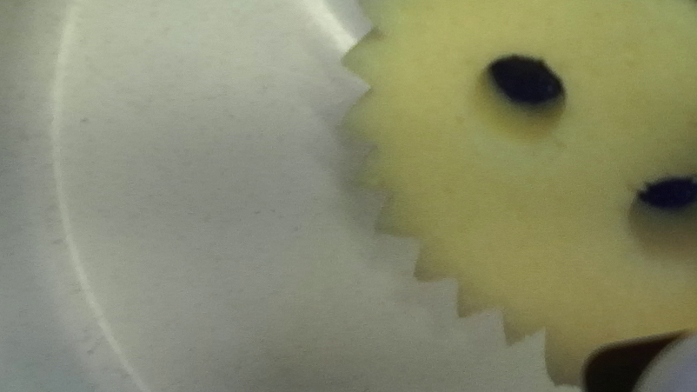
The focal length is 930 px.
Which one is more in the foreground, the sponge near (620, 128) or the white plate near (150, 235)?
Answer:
the sponge
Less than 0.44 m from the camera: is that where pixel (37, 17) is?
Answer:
yes
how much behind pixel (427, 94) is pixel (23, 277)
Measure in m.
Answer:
about 0.056 m
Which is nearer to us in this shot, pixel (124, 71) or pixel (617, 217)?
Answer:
pixel (617, 217)
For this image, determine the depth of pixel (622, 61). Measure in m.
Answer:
about 0.150 m
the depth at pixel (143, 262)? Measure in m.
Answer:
about 0.224 m
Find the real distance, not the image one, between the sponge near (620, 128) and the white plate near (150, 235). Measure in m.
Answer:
about 0.113 m
